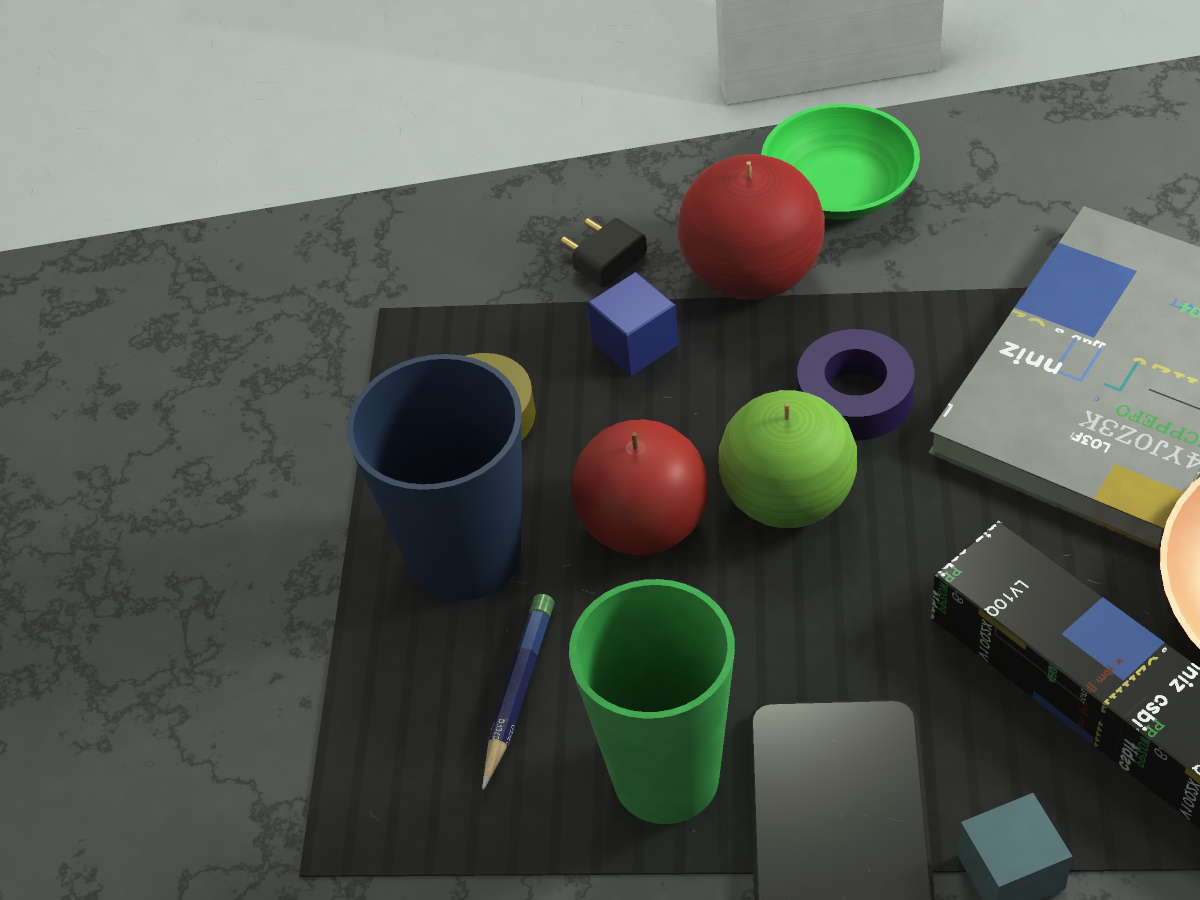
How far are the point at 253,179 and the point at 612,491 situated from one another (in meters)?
1.704

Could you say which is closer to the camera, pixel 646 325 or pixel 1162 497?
pixel 1162 497

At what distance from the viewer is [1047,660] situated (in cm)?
88.6

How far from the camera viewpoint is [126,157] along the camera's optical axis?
259.4cm

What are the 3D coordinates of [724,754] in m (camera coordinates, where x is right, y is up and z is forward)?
(0.057, -0.139, 0.911)

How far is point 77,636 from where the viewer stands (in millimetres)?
985

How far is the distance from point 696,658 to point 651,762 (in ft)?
0.180

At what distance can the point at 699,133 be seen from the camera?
2533mm

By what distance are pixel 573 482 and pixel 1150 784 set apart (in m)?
0.301

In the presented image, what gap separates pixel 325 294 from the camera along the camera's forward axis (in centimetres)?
112.0

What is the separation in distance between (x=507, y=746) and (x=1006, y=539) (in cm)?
25.1

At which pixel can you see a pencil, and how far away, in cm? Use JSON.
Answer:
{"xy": [517, 682], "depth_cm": 93.3}

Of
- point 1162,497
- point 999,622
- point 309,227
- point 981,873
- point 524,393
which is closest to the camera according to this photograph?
point 981,873

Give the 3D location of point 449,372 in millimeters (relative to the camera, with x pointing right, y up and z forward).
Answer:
(-71, 37, 944)

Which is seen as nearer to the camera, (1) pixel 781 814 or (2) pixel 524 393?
(1) pixel 781 814

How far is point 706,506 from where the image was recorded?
100.2cm

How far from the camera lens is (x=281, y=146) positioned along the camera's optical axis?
258.3cm

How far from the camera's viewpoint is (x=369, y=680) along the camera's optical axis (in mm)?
953
